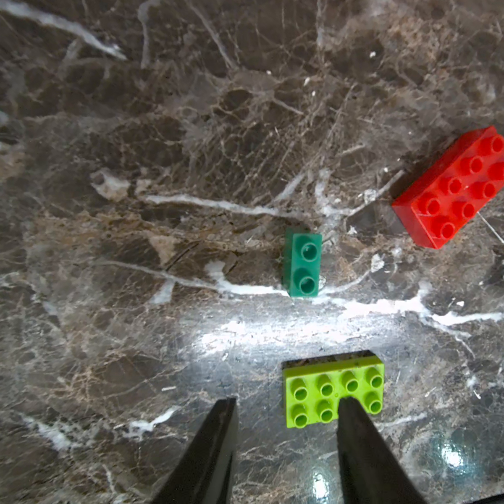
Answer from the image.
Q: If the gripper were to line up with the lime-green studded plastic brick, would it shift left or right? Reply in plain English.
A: Looks like right.
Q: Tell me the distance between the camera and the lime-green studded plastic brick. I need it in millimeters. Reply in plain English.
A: Roughly 170mm from the viewpoint.
